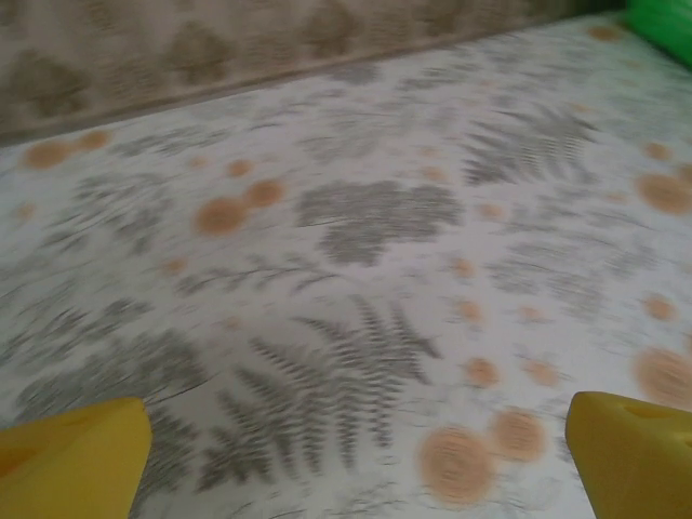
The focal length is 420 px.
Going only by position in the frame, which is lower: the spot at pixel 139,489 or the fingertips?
The spot at pixel 139,489
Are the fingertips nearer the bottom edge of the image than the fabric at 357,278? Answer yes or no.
Yes
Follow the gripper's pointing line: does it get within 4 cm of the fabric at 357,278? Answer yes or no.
No
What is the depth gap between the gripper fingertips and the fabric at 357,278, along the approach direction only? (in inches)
7.6 in
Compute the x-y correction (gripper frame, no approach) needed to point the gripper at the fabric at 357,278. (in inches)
Right: 0.1 in; down: 2.7 in
